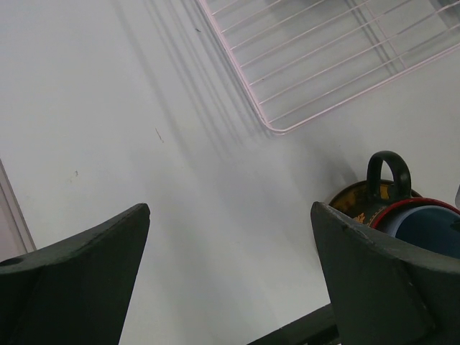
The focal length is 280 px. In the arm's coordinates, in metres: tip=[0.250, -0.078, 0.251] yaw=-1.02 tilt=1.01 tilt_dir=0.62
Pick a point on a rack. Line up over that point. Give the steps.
Rack: at (304, 57)
Going straight down, the gripper lands at: (251, 209)
Error right in the image ≈ 0.078 m
Error up in the image ≈ 0.213 m
Image right, in the arm's axes = (cos(yaw), sin(yaw)) = (cos(-1.02), sin(-1.02)) = (0.523, -0.852)
Image up, in the arm's axes = (-sin(yaw), cos(yaw)) = (0.852, 0.523)
Move = error right × image right + error up × image up = 0.078 × (0.523, -0.852) + 0.213 × (0.852, 0.523) = (0.222, 0.045) m
New position = tip + move = (0.250, -0.078) + (0.222, 0.045) = (0.472, -0.033) m
Length of the move = √(0.222² + 0.045²) = 0.227 m
Lined up before the move (within 0.02 m)? 0.227 ≥ 0.02, so no
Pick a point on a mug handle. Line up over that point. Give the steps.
Mug handle: at (398, 167)
Going straight down, the gripper lands at: (251, 209)
Error right in the image ≈ 0.153 m
Error up in the image ≈ 0.040 m
Image right, in the arm's axes = (cos(yaw), sin(yaw)) = (cos(-1.02), sin(-1.02)) = (0.523, -0.852)
Image up, in the arm's axes = (-sin(yaw), cos(yaw)) = (0.852, 0.523)
Move = error right × image right + error up × image up = 0.153 × (0.523, -0.852) + 0.040 × (0.852, 0.523) = (0.114, -0.109) m
New position = tip + move = (0.250, -0.078) + (0.114, -0.109) = (0.364, -0.187) m
Length of the move = √(0.114² + (-0.109)²) = 0.158 m
Lined up before the move (within 0.02 m)? 0.158 ≥ 0.02, so no
